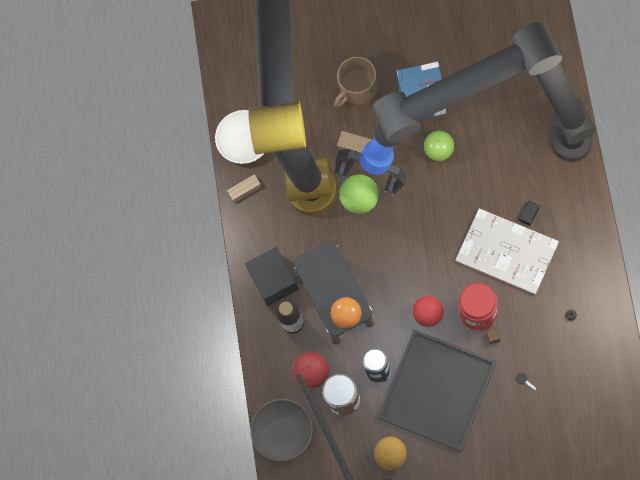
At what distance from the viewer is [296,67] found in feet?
13.327

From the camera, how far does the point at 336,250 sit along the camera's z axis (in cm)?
381.1

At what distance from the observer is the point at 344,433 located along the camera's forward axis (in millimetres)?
3814

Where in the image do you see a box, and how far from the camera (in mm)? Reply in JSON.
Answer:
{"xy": [271, 276], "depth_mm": 3861}

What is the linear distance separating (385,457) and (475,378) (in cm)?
27.6

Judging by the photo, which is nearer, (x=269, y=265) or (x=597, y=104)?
(x=269, y=265)

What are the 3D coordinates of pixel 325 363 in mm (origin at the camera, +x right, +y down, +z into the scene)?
(12, 273, 3804)

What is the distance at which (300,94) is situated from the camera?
159.16 inches

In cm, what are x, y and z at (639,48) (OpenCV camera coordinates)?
(89.7, -53.8, 482.9)

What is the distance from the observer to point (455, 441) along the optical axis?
3.781 meters

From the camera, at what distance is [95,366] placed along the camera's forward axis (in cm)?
473.5

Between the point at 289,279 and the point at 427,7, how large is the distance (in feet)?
2.453

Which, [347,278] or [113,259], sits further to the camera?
[113,259]

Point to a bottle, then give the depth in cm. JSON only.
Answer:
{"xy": [290, 317], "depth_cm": 377.9}

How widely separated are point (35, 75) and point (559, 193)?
1.783 metres

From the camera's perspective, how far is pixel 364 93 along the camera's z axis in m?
3.960

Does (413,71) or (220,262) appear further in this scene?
(220,262)

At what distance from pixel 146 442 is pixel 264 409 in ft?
3.040

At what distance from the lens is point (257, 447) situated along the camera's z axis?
3792 millimetres
